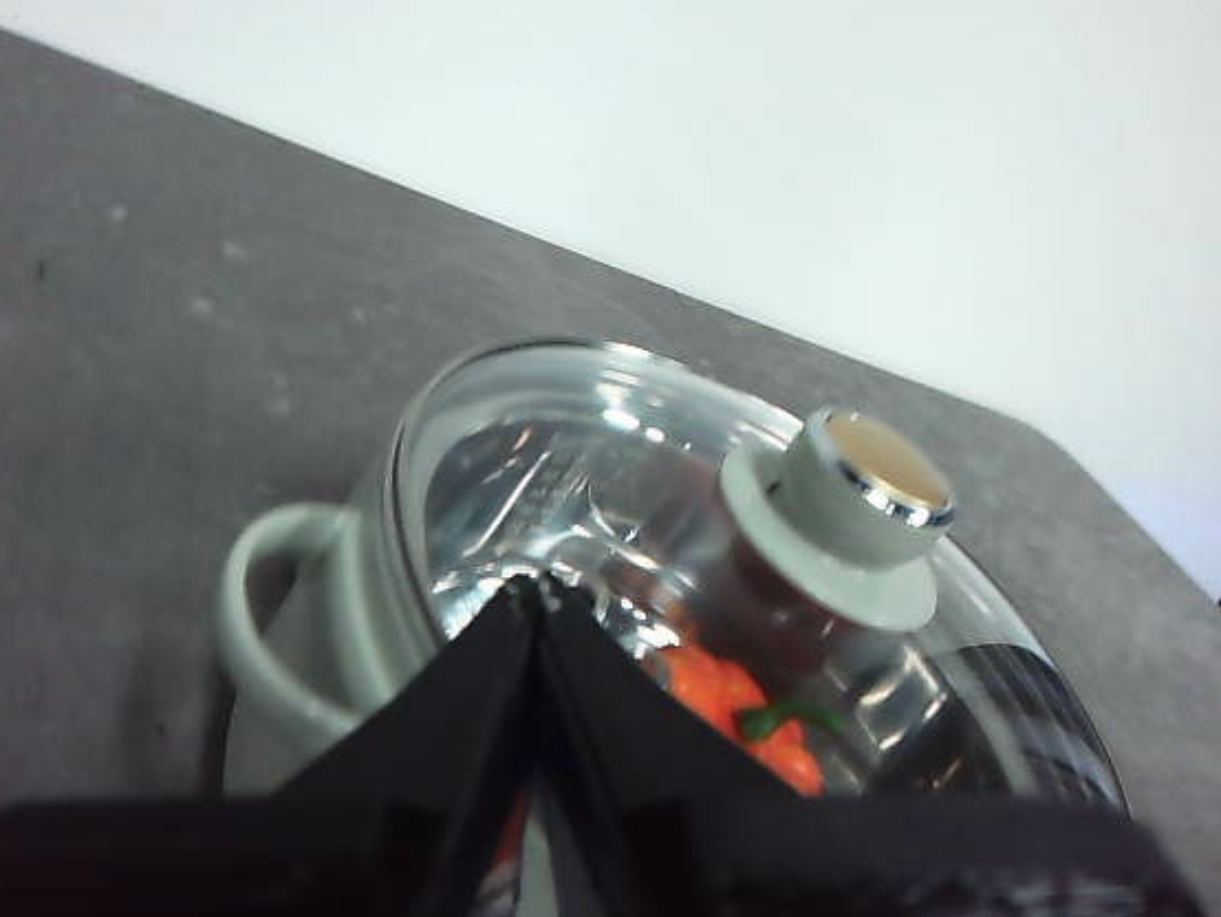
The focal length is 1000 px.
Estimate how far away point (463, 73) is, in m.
0.76
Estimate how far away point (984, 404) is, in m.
1.12
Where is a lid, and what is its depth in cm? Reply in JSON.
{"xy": [763, 554], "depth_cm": 26.4}
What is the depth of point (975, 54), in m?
0.84
